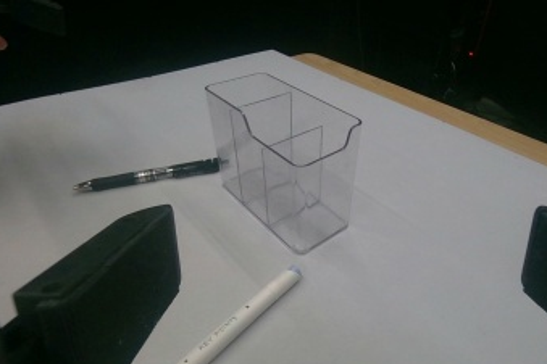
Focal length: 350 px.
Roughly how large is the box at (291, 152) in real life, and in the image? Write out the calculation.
Real size ~ 15.3 cm
Edges: (278, 79), (309, 250)
Apparent size = sqrt((309 - 278)**2 + (250 - 79)**2) = 174 px
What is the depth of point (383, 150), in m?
0.42
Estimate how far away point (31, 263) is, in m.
0.27
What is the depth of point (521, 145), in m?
0.47
